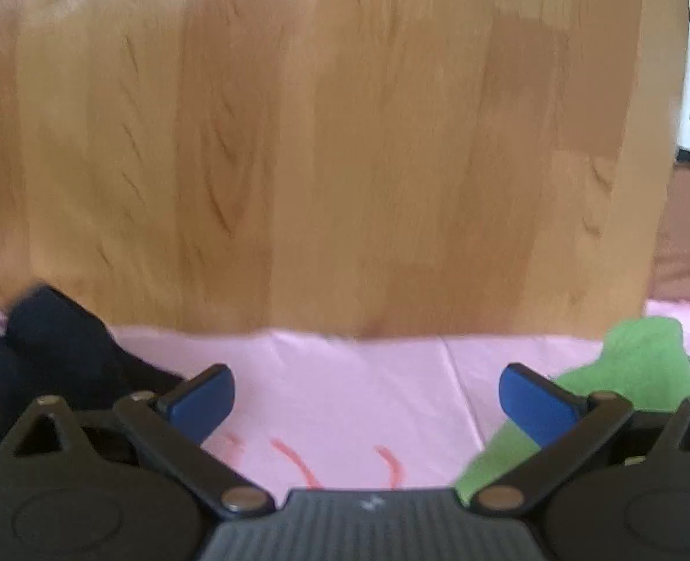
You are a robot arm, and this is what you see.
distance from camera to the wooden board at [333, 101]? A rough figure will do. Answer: 34cm
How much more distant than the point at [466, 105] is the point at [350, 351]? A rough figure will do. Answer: 6cm
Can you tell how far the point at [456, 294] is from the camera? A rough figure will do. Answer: 44cm
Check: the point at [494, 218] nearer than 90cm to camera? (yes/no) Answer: Yes
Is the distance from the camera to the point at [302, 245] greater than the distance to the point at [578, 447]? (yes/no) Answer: Yes
